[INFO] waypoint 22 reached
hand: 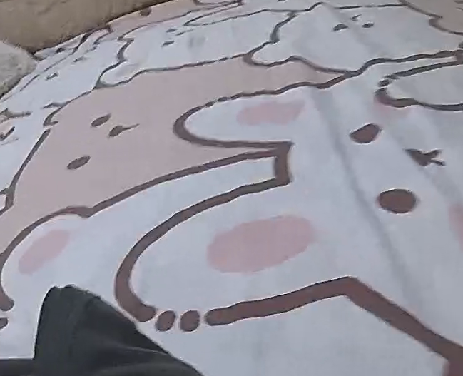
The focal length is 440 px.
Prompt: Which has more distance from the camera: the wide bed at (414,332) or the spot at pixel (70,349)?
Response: wide bed at (414,332)

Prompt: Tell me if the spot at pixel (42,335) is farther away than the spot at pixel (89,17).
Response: No.

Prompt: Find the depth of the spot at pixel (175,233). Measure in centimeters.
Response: 28

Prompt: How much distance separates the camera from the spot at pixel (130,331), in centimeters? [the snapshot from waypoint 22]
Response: 16

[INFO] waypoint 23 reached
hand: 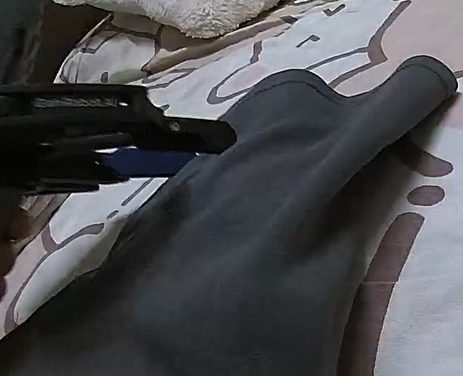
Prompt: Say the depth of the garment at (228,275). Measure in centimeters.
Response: 14

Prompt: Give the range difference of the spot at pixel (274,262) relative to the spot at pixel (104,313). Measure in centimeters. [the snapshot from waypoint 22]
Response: 8

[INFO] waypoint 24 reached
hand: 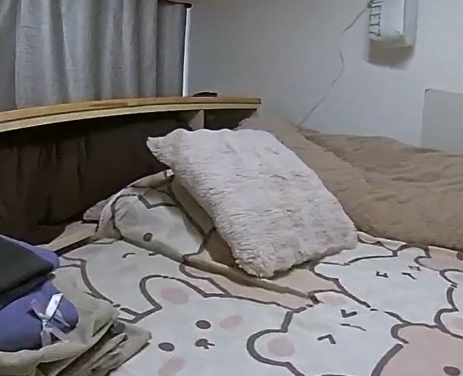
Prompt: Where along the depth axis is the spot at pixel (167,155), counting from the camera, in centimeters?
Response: 91

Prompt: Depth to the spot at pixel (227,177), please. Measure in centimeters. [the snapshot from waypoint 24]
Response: 86

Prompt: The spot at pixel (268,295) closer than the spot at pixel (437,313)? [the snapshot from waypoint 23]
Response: No.

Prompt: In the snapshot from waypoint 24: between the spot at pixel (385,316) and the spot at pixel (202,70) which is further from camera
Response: spot at pixel (202,70)

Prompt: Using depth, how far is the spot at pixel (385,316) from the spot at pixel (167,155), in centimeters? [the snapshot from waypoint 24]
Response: 53

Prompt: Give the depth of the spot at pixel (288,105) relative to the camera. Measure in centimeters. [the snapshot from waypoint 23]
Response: 23

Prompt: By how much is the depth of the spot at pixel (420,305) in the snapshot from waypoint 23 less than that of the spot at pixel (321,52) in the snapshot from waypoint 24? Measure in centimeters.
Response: 129

